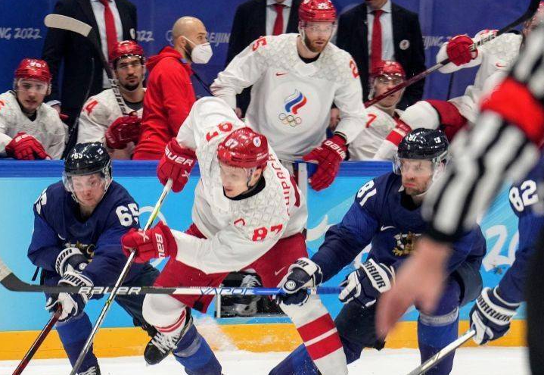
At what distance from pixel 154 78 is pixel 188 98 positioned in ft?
0.56

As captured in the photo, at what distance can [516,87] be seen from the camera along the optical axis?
3.11 metres

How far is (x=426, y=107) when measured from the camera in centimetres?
1076

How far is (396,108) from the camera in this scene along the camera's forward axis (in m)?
11.6

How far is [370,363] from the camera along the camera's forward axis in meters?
10.3

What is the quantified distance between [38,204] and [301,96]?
6.52 ft

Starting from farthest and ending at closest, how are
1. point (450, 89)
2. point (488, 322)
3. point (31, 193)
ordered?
point (450, 89) → point (31, 193) → point (488, 322)

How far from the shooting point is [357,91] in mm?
10401

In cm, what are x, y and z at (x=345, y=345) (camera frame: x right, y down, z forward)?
(25, 54, 809)

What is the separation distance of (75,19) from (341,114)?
5.10 ft

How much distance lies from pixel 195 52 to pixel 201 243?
2.57m

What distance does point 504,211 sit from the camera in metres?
10.9

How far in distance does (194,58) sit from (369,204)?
9.17 feet

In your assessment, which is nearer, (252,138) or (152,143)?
(252,138)

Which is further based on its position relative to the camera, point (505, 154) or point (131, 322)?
point (131, 322)

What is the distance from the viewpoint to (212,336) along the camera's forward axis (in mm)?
10607

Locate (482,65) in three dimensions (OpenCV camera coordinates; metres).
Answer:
(1.01, -0.59, 11.45)

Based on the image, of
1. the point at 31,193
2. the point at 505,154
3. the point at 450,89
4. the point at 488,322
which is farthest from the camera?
the point at 450,89

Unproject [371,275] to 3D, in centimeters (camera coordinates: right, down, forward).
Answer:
(32, 29, 771)

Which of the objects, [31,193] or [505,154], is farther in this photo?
[31,193]

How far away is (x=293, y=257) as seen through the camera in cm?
840

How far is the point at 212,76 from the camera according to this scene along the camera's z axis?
43.9 ft

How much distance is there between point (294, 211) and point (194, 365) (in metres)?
0.69
